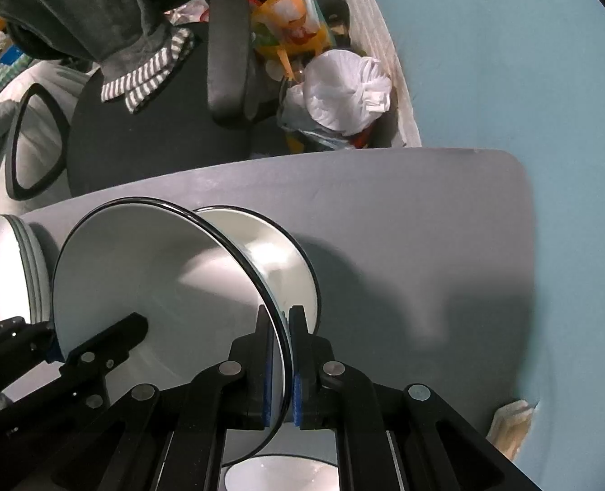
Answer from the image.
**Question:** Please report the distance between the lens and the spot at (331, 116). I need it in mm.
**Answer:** Depth: 534 millimetres.

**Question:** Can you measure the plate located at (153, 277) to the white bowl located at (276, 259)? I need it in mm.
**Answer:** roughly 67 millimetres

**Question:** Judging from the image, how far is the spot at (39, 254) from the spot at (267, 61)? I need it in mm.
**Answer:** My estimate is 706 millimetres.

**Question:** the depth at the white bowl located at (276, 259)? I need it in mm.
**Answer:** About 136 millimetres from the camera.

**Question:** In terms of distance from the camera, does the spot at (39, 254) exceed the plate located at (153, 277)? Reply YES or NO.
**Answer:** YES

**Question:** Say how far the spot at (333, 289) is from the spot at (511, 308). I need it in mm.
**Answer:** It's about 153 millimetres.

